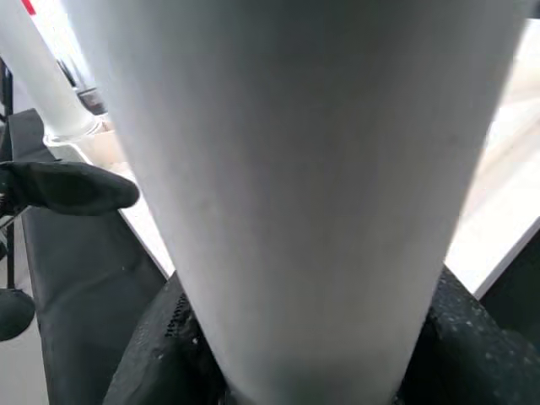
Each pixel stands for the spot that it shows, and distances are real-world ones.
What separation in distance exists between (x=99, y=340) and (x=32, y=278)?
100 millimetres

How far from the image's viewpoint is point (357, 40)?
35mm

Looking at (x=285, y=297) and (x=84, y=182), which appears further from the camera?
(x=84, y=182)

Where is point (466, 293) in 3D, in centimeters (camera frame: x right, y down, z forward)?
(3.8, 1.9, 6.6)

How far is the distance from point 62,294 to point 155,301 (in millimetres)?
238

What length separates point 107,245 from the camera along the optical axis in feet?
0.96

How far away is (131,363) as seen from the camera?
59 millimetres

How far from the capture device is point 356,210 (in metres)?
0.04

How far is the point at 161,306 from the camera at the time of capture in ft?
0.22

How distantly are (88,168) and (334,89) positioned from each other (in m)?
0.16

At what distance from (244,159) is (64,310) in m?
0.27

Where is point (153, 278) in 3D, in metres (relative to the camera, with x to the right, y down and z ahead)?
(-0.088, 0.062, 0.259)

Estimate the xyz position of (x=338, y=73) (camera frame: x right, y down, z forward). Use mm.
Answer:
(7, -13, 36)

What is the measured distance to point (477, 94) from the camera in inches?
1.55

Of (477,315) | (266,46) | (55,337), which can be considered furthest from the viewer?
(55,337)

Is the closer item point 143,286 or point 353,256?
point 353,256

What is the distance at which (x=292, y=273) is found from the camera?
1.95 inches

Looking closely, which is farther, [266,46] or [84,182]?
[84,182]

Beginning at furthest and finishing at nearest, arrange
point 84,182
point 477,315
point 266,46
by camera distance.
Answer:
point 84,182 → point 477,315 → point 266,46

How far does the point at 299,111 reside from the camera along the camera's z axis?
3.8cm

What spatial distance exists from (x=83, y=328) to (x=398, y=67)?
0.869 ft

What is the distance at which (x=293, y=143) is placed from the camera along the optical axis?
39mm
